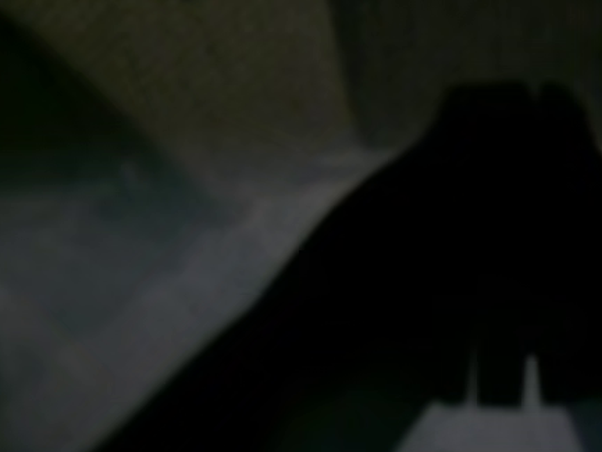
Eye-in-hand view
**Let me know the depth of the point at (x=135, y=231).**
About 86.2 cm from the camera.

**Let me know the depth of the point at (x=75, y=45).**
About 70.1 cm from the camera.

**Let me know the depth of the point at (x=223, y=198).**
About 79.7 cm from the camera.

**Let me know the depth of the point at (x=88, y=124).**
About 76.7 cm from the camera.

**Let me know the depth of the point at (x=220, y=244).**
About 84.7 cm from the camera.

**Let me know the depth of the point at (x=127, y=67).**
About 70.5 cm from the camera.

